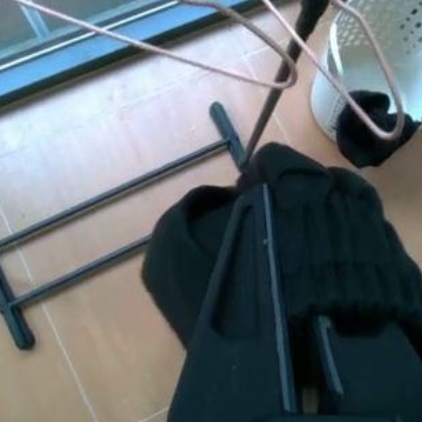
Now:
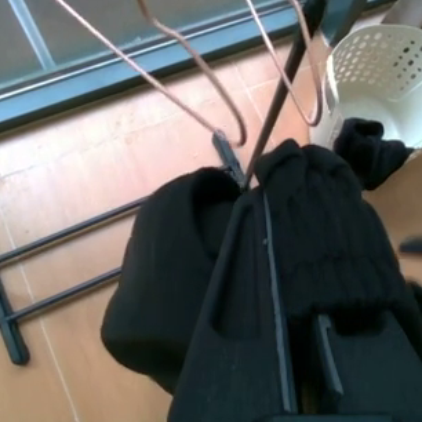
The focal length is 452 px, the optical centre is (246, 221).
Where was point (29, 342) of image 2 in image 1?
[33, 326]
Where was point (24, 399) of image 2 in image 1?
[32, 382]
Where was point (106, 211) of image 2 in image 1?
[103, 192]
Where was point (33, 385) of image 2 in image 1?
[40, 367]
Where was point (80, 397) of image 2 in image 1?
[87, 379]
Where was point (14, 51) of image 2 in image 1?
out of view
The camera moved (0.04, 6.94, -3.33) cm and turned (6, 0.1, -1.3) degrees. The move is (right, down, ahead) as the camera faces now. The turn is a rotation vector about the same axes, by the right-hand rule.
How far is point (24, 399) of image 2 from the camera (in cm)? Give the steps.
In image 1: (32, 382)
Lens distortion: small
With the camera's turn undone = (32, 382) rotated by (-6, -0.1, 1.3) degrees = (17, 433)
Disparity in y = 433 - 399 = 34 px
Pixels from centre = 433 - 221 = 212 px
Depth = (focal length * move down - pixels from centre * move ahead) / disparity = (452 * 6.94 - 212 * (-3.33)) / 34 = (3136.88 - (-705.96)) / 34 = 3842.84 / 34 = 113.0 cm
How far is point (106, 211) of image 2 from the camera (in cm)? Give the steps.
In image 1: (103, 192)
Lens distortion: small
With the camera's turn undone = (103, 192) rotated by (-6, -0.1, 1.3) degrees = (103, 236)
Disparity in y = 236 - 211 = 25 px
Pixels from centre = 236 - 221 = 15 px
Depth = (focal length * move down - pixels from centre * move ahead) / disparity = (452 * 6.94 - 15 * (-3.33)) / 25 = (3136.88 - (-49.95)) / 25 = 3186.83 / 25 = 127.5 cm
